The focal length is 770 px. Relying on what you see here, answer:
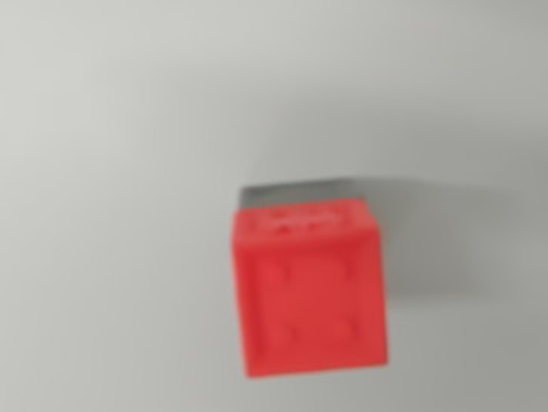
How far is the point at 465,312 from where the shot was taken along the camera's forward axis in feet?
1.274

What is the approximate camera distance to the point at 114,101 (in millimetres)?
367

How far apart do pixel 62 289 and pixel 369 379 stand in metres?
0.162

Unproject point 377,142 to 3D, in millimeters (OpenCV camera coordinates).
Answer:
(49, -30, 373)

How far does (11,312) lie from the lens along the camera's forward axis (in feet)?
1.254

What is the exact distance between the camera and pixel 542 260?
385 millimetres

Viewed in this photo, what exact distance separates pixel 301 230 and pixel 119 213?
12.2cm

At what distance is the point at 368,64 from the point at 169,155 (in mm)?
103

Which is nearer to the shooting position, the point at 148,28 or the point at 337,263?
the point at 337,263

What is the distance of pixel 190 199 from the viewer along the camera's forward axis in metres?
0.375

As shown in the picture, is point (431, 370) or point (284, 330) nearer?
point (284, 330)

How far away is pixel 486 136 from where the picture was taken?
0.374m

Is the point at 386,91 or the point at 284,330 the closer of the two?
the point at 284,330

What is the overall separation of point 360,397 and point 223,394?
0.233 ft

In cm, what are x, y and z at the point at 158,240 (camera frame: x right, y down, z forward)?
(-5.7, 1.7, 37.8)

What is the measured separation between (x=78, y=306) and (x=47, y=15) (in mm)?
139

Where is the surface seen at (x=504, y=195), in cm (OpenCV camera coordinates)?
(11.2, -0.5, 37.9)

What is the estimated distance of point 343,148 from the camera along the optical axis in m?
0.373

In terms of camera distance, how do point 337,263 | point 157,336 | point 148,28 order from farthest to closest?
1. point 157,336
2. point 148,28
3. point 337,263

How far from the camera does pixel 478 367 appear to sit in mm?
393

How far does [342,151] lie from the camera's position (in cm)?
37.3

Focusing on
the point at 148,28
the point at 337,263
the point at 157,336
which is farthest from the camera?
the point at 157,336

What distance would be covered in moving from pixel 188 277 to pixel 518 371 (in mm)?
176
